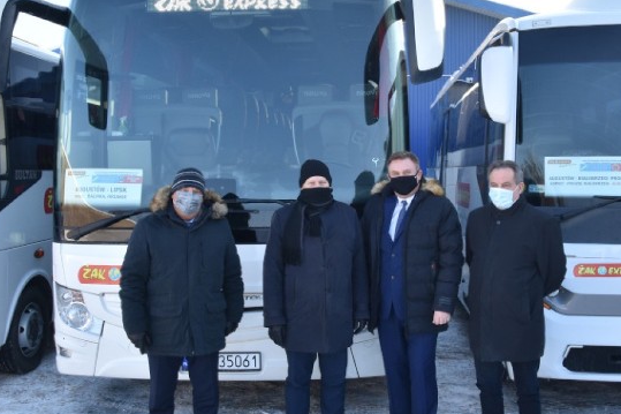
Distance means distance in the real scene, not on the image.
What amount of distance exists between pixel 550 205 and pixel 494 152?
81cm

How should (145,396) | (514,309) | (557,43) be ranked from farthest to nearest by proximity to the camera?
(145,396) → (557,43) → (514,309)

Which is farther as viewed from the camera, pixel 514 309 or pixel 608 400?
pixel 608 400

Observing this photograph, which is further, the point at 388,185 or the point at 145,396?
the point at 145,396

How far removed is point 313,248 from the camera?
4.24 metres

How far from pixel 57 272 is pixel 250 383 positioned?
1.89 metres

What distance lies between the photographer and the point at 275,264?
14.0 feet

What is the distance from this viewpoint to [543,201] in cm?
478

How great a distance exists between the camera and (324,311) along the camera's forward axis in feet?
13.8

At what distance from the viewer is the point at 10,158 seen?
618 centimetres

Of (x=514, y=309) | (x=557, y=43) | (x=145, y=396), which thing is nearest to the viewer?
(x=514, y=309)

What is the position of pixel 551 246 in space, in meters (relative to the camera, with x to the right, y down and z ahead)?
(1.38, 0.23, 4.12)

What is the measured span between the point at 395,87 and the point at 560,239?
4.91ft

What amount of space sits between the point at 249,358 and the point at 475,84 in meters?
3.86

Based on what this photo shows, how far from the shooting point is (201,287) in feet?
13.7

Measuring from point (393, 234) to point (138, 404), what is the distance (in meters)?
2.57

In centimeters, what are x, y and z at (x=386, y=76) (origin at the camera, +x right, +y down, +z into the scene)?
(51, -87, 480)

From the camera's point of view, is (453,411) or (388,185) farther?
(453,411)

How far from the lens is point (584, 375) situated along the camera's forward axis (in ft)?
15.7

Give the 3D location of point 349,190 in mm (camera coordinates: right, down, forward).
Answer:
(255, -105, 4695)

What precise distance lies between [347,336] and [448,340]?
134 inches

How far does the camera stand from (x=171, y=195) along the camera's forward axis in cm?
418

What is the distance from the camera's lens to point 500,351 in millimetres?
4132
